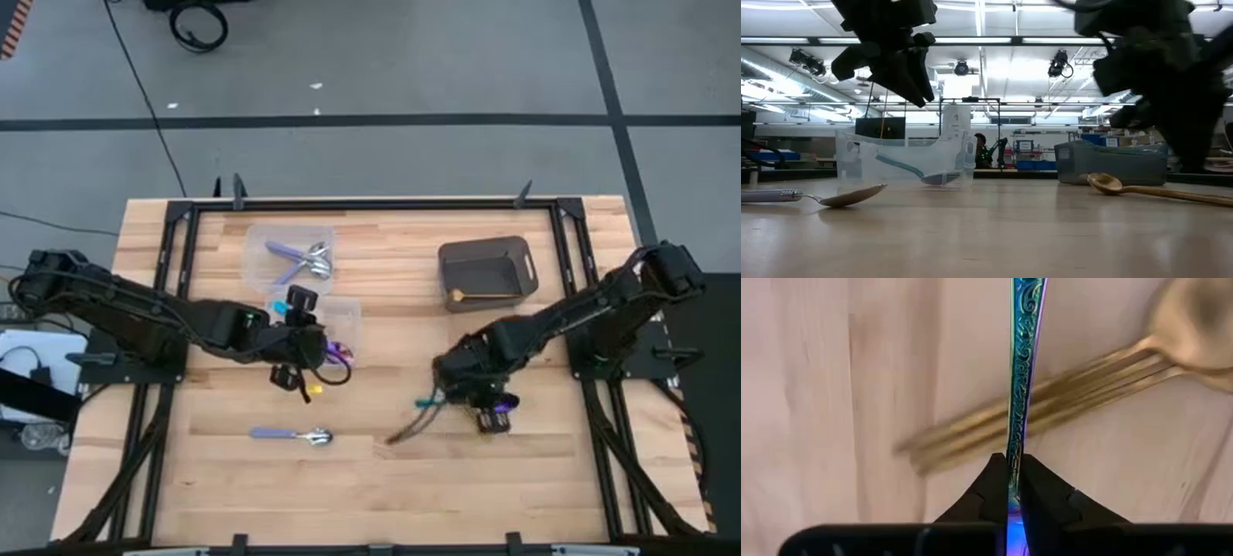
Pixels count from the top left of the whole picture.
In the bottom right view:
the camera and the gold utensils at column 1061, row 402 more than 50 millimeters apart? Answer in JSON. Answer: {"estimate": true}
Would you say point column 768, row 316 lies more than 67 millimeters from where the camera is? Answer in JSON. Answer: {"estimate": true}
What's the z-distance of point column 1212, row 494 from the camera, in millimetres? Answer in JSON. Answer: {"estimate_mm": 126}
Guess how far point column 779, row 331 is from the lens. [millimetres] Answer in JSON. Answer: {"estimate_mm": 156}
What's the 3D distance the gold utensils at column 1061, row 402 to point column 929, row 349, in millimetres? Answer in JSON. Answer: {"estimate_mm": 69}
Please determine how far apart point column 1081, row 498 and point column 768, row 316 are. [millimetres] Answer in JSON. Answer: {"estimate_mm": 184}
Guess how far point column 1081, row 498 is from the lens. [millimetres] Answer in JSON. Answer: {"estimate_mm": 70}
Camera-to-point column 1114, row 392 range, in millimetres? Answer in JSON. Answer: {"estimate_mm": 120}
